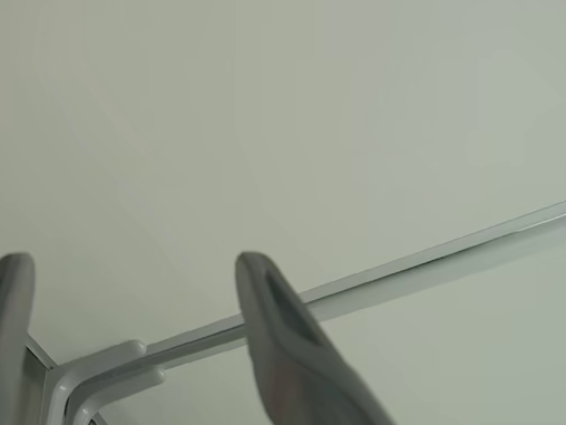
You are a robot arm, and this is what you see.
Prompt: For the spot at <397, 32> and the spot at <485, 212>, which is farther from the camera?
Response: The spot at <485, 212>.

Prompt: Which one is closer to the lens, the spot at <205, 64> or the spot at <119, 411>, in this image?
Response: The spot at <205, 64>.

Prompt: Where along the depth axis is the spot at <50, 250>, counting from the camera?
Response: 0.768 metres.

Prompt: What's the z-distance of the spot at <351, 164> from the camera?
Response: 0.794 metres.

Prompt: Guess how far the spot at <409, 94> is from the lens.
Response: 0.754 metres.

